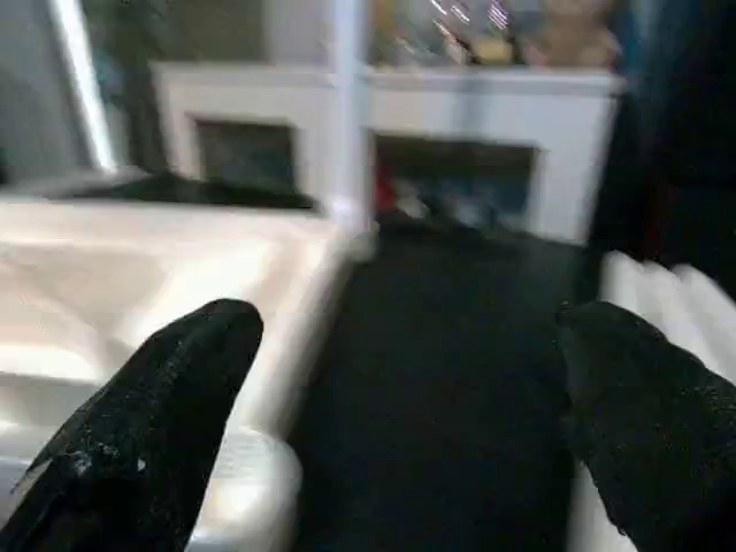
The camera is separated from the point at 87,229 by 22.5 in.
